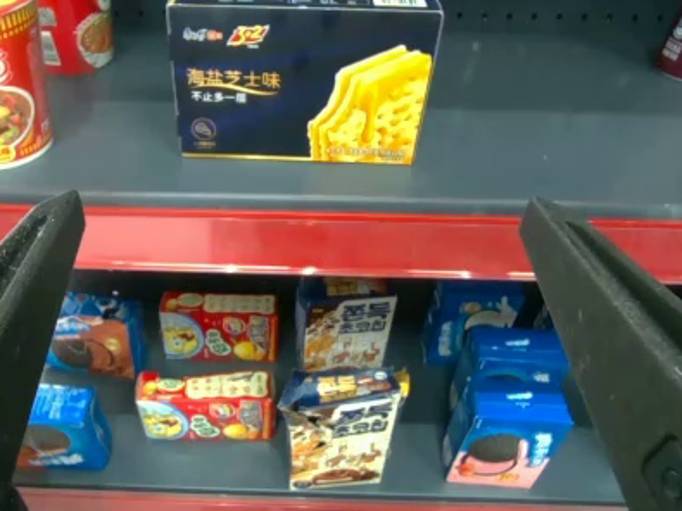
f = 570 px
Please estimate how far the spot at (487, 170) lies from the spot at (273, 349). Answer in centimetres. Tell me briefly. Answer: Roughly 37.9 cm.
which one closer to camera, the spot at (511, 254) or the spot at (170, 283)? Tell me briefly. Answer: The spot at (511, 254), it seems.
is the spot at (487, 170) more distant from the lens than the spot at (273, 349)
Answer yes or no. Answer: No.
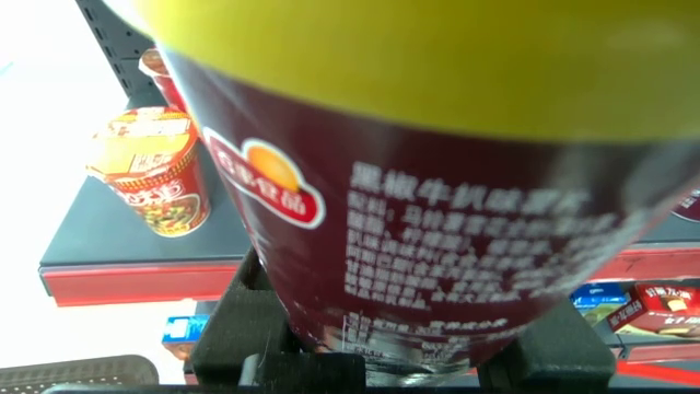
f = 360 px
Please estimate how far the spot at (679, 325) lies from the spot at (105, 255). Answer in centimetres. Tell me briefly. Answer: Roughly 86.1 cm.
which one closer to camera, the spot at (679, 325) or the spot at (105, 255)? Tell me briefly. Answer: The spot at (105, 255), it seems.
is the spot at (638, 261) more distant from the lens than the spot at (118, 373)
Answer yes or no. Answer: Yes.
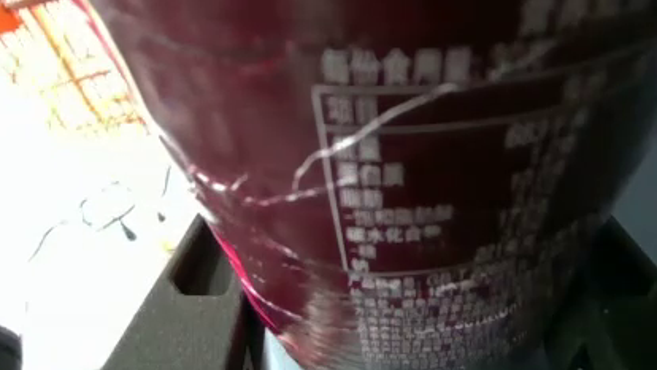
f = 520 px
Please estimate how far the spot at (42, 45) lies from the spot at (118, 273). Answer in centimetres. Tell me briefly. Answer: Roughly 64.3 cm.
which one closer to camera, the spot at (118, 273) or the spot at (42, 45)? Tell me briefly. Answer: The spot at (42, 45), it seems.
